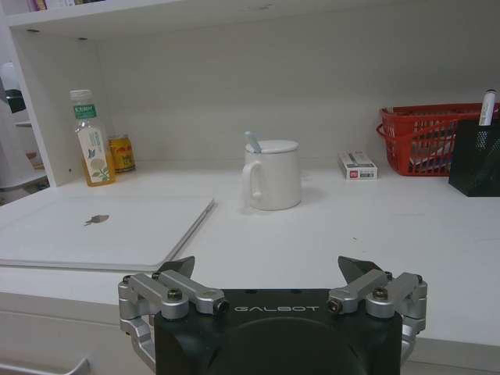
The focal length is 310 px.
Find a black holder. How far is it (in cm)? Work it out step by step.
Location: (474, 173)
Edges: (474, 120), (474, 196)
Size in the image = 196 - 120 = 76 px
Actual size: about 11.5 cm
Depth = focal length * actual size / size in the image = 310 * 11.5 / 76 = 46.9 cm
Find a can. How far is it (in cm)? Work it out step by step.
Location: (120, 144)
Edges: (118, 136), (125, 171)
Size in the image = sqrt((125 - 118)^2 + (171 - 136)^2) = 36 px
Actual size: about 8.6 cm
Depth = focal length * actual size / size in the image = 310 * 8.6 / 36 = 74.1 cm
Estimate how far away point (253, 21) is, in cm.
70.2
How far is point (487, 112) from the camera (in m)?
0.484
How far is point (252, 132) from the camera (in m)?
0.790
